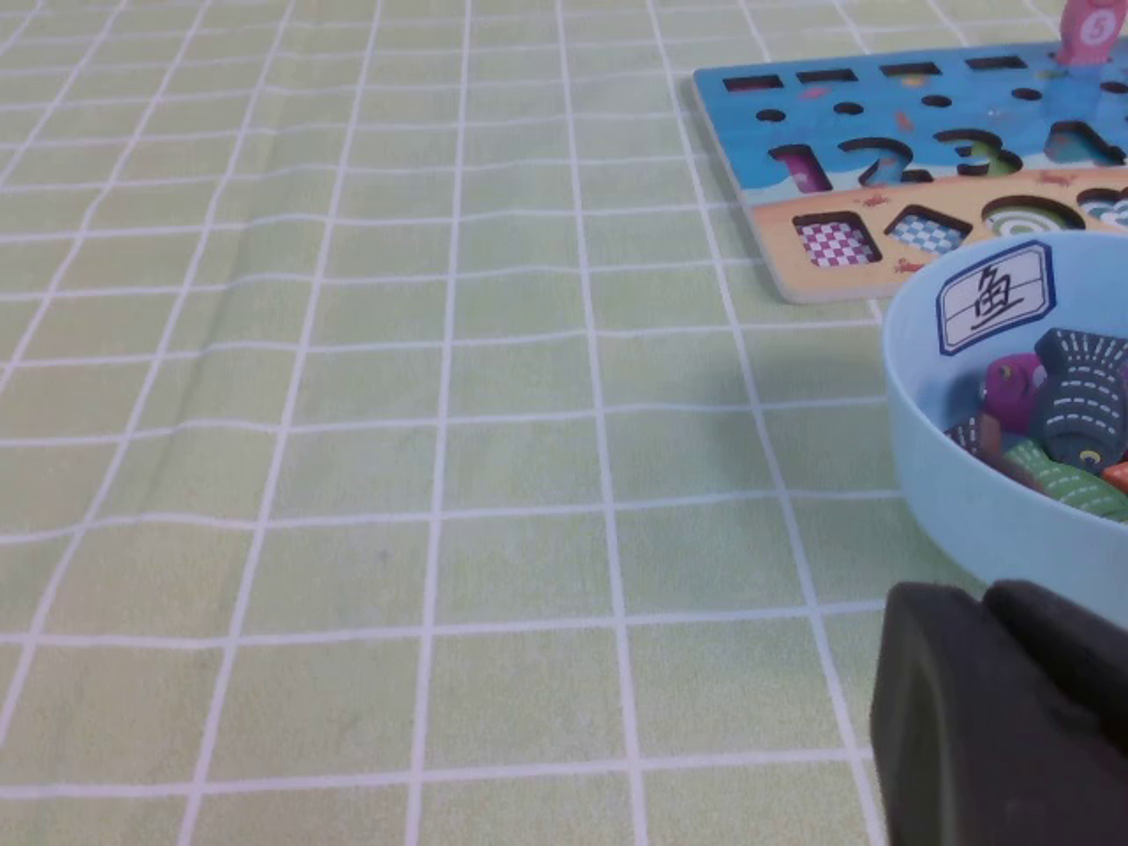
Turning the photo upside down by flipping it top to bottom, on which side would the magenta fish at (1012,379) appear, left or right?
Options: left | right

right

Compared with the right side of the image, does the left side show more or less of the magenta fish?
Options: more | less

less

